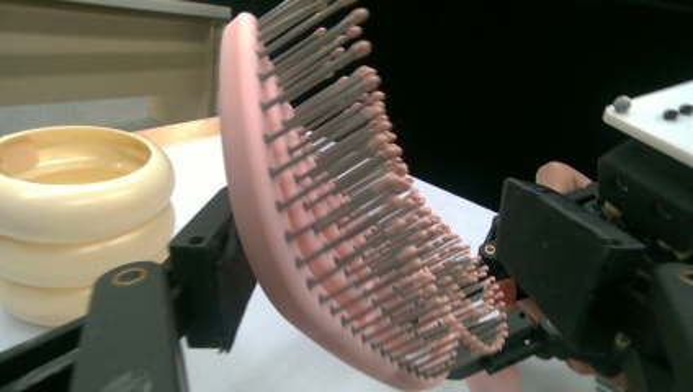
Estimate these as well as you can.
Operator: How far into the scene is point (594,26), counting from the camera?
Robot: 85.3 cm
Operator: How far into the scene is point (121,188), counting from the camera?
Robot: 19.3 cm
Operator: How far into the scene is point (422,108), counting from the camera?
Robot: 112.9 cm
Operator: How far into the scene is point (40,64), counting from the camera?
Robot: 121.0 cm
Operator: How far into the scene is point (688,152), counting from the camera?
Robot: 12.5 cm
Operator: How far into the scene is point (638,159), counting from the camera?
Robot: 14.6 cm
